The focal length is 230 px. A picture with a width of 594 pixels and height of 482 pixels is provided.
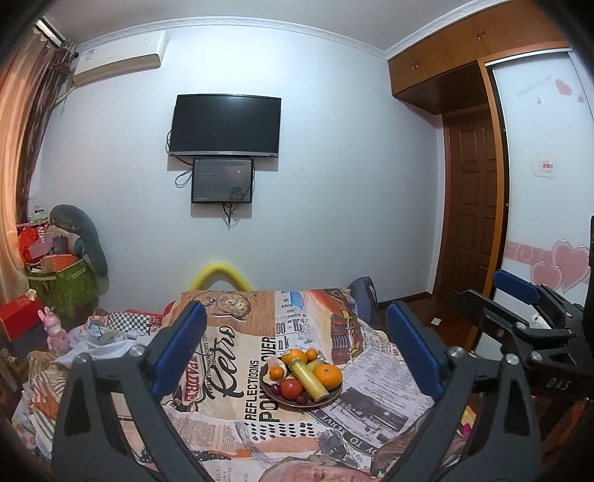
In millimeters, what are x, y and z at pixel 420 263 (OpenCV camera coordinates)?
(1278, 252, 2123)

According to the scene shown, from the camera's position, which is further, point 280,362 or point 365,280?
point 365,280

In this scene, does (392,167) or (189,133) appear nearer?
(189,133)

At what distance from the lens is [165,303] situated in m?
1.413

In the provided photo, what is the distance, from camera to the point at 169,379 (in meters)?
0.069

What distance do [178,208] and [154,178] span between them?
0.276 m

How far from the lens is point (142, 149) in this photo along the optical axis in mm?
1200

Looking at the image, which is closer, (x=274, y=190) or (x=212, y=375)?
(x=212, y=375)

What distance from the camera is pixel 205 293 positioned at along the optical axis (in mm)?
804

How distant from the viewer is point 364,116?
165.4 cm

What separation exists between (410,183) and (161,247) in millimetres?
2138

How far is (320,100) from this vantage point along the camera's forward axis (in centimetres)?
152.0

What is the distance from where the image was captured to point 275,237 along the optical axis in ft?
5.236

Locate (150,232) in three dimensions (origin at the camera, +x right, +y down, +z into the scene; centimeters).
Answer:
(-99.5, -4.7, 131.4)

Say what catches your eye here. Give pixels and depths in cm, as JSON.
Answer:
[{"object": "counter", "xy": [237, 374], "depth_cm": 47.5}, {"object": "television", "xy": [224, 126], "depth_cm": 128.7}]

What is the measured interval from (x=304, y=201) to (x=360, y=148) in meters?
0.648

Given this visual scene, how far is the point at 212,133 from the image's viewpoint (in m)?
1.272

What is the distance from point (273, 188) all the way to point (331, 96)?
89.1 centimetres
